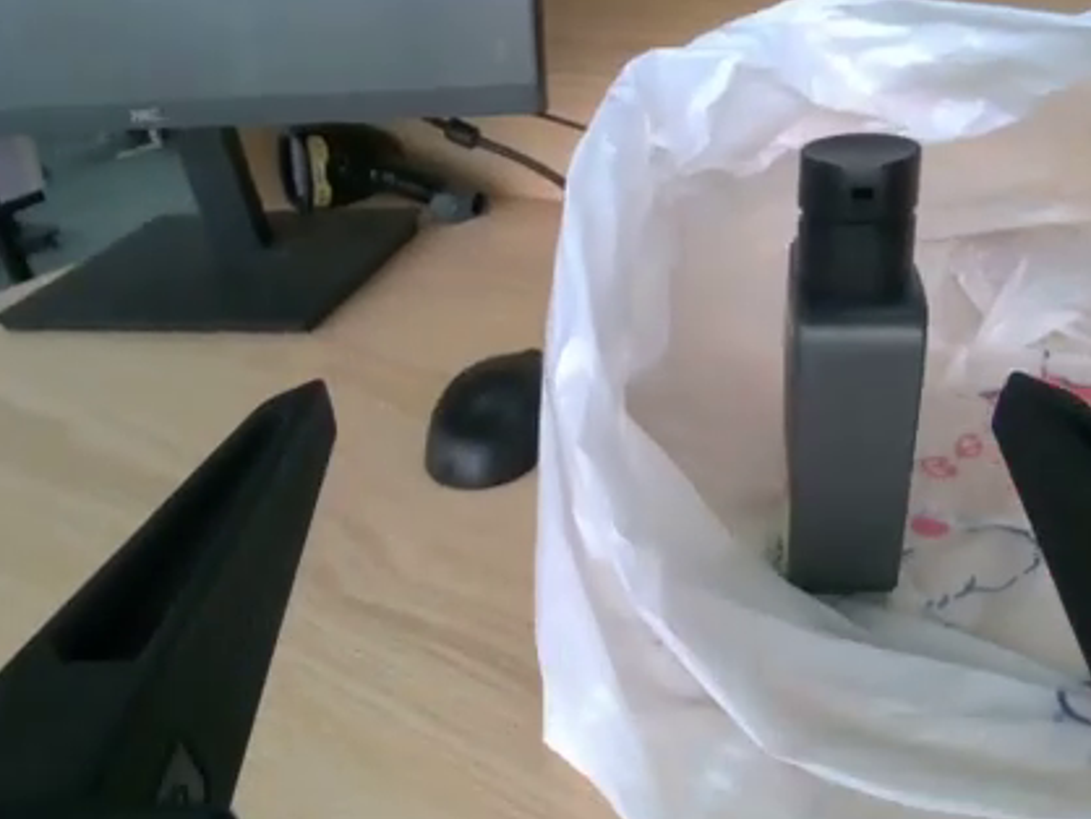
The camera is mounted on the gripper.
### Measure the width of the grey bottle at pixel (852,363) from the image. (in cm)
3.7cm

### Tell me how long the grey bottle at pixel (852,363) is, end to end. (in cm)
14.1cm

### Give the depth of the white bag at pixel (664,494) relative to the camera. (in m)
0.246m

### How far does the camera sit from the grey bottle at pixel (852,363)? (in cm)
23.6cm

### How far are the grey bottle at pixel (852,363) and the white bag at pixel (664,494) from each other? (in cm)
6.4cm

